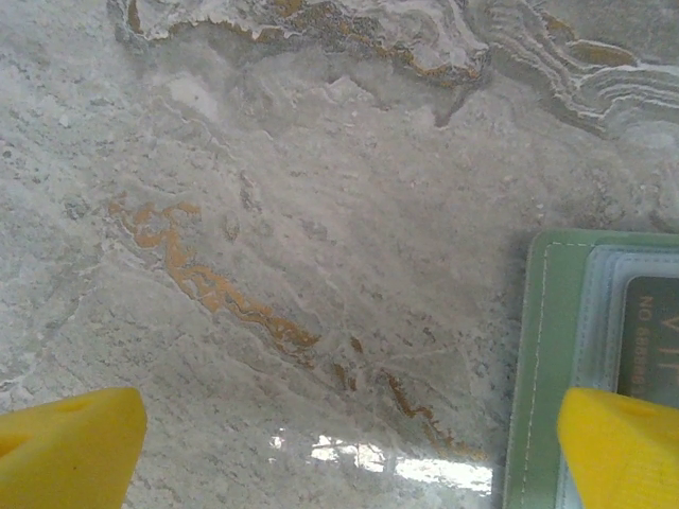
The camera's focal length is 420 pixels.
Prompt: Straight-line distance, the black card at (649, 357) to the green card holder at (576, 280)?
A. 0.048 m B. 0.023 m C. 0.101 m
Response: B

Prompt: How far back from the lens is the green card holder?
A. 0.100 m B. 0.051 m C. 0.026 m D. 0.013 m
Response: A

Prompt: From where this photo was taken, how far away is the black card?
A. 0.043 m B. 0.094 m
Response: B

